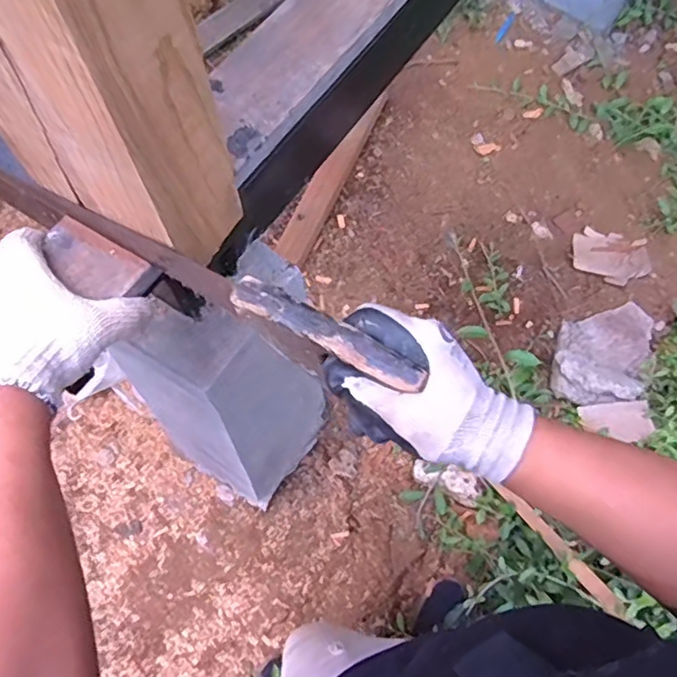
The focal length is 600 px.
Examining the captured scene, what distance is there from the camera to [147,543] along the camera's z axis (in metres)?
1.176

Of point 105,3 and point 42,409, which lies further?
point 42,409

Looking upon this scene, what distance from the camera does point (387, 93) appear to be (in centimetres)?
172.2

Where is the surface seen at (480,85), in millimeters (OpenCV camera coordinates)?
(421, -754, 1789)

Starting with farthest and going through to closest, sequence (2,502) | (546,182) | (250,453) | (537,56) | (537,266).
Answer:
1. (537,56)
2. (546,182)
3. (537,266)
4. (250,453)
5. (2,502)

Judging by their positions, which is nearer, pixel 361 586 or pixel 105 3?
pixel 105 3

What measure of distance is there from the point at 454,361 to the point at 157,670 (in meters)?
1.056

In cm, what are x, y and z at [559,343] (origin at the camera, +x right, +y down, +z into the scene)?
(50.7, 1.2, 138.2)

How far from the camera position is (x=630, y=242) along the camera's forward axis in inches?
61.18

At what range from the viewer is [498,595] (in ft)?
3.637

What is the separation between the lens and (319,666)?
2.092 feet

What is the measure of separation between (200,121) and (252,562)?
3.235 feet

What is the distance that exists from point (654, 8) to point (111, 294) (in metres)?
2.159

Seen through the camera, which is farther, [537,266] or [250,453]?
[537,266]

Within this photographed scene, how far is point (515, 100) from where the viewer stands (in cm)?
175.3

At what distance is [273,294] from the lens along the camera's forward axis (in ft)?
1.299

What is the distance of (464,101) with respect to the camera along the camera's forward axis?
69.00 inches

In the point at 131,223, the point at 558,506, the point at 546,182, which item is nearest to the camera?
the point at 558,506

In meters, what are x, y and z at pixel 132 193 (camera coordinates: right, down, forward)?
(-0.131, -0.092, 0.382)

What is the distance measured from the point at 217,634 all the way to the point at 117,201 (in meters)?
1.007

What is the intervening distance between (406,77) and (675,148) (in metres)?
0.801

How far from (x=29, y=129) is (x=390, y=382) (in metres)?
0.281

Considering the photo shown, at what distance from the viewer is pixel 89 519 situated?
1.189 metres
